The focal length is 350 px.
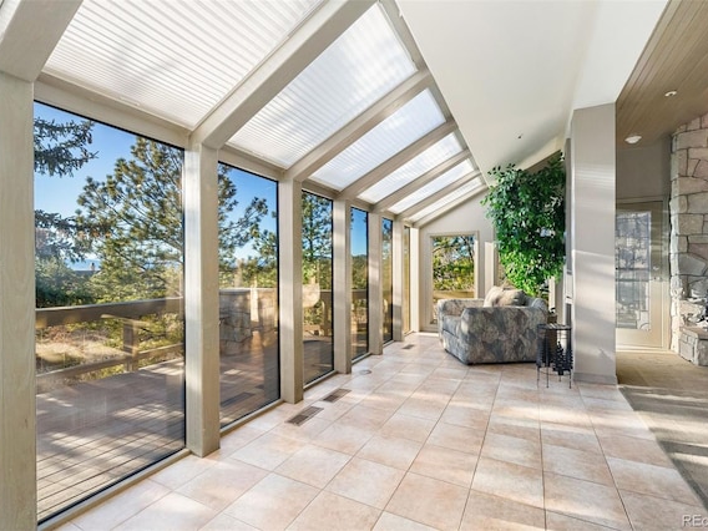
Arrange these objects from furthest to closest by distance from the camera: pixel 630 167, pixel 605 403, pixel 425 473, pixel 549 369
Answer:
1. pixel 630 167
2. pixel 549 369
3. pixel 605 403
4. pixel 425 473

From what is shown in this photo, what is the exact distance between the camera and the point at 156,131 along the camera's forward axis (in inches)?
89.1

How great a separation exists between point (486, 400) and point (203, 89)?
11.5 ft

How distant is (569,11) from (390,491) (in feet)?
10.3

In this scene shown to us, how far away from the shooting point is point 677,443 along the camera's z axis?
95.1 inches

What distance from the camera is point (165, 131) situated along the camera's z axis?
91.3 inches

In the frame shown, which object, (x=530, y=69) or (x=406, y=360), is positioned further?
(x=406, y=360)

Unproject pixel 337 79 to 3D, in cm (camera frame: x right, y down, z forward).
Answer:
(-12, -136, 253)

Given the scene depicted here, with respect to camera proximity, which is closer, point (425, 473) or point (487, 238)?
point (425, 473)

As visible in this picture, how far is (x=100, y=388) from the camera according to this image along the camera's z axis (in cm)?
210

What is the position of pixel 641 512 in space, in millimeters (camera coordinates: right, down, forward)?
(1483, 1275, 1745)

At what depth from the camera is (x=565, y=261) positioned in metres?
4.60

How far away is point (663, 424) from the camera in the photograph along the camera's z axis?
2707 millimetres

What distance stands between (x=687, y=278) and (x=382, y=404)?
15.6 feet

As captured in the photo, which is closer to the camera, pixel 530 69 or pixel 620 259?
pixel 530 69

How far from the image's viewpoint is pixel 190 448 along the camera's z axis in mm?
2492

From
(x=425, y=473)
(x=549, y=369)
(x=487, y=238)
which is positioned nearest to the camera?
(x=425, y=473)

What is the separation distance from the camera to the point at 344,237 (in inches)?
171

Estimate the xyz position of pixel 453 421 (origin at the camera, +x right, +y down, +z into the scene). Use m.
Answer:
(0.84, 1.32, 2.92)

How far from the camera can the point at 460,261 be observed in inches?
274

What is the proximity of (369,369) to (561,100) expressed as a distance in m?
3.79

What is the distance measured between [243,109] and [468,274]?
567 cm

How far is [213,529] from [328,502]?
1.92 feet
